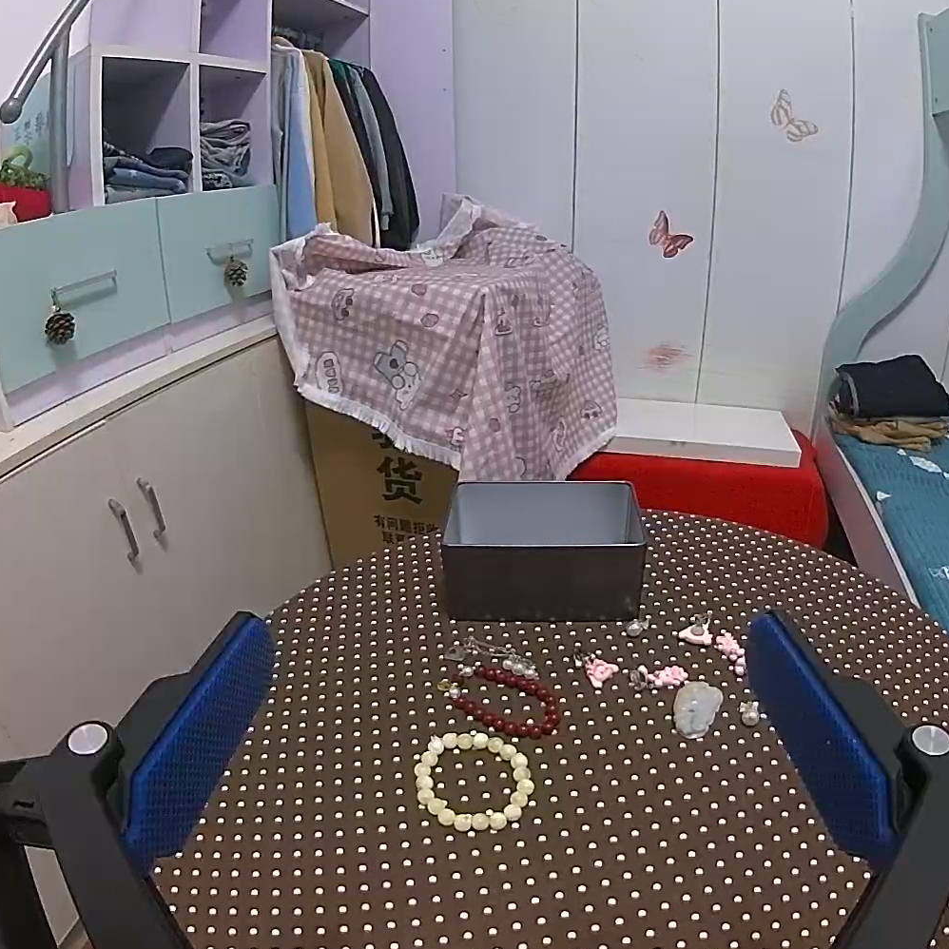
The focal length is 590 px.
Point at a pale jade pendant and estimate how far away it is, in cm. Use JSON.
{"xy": [700, 711], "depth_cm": 32.5}
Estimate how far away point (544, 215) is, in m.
1.607
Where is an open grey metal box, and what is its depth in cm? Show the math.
Location: (542, 562)
Edges: (440, 551), (647, 551)
Span in the image = 647 − 440 = 207 px
Physical span ≈ 14.2 cm
Depth = focal length × physical span ÷ span in the image = 590 × 14.2 ÷ 207 = 40.5 cm
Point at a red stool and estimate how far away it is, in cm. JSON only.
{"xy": [704, 481], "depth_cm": 144.7}
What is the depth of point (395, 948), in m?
0.197
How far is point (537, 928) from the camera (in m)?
0.210
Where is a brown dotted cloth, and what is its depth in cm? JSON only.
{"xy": [513, 907], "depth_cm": 22.3}
